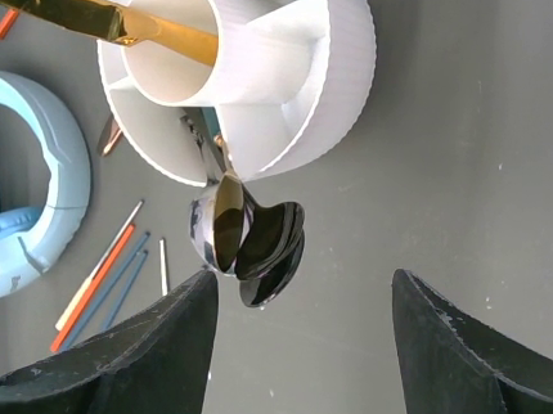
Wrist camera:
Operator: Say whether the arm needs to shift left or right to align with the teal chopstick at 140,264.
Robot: Left
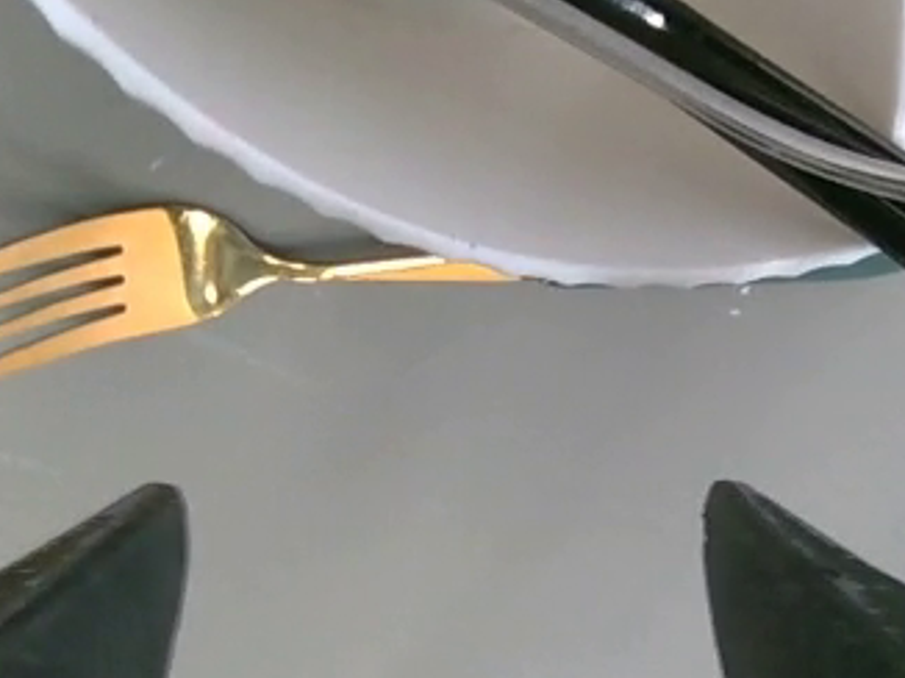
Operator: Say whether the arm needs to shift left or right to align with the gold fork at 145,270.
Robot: Left
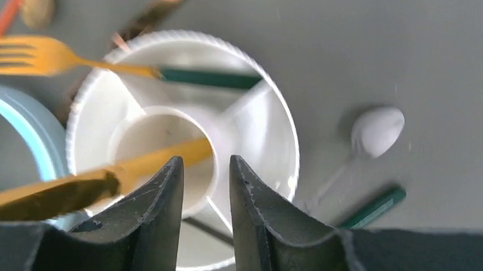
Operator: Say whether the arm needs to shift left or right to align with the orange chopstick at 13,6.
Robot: Left
